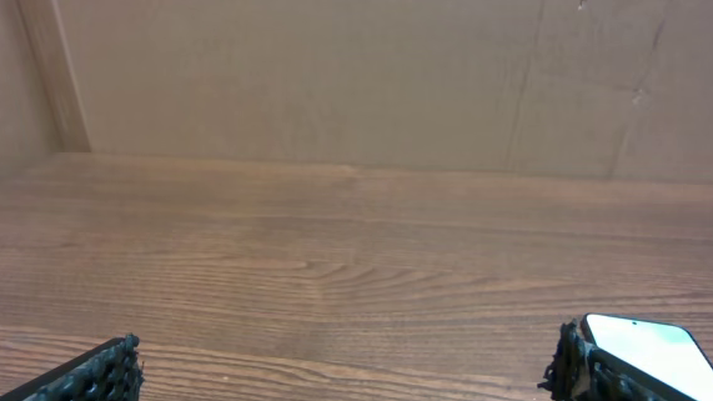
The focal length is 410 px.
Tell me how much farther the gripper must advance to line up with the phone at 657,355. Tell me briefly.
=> Around 15.1 cm forward.
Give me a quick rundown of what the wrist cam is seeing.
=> A mostly bare brown wood-grain surface with a plain tan or grayish panel standing behind it. Two dark, textured gripper fingers poke in at the bottom left and bottom right. Next to the right finger is a flat, rounded-corner device with a bright, pale screen, partly cut off by the frame edge.
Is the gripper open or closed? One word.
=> Open
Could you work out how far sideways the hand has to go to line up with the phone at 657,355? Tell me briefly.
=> From here, 23.9 cm to the right.
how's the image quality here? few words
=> Usable but slightly soft, evenly lit
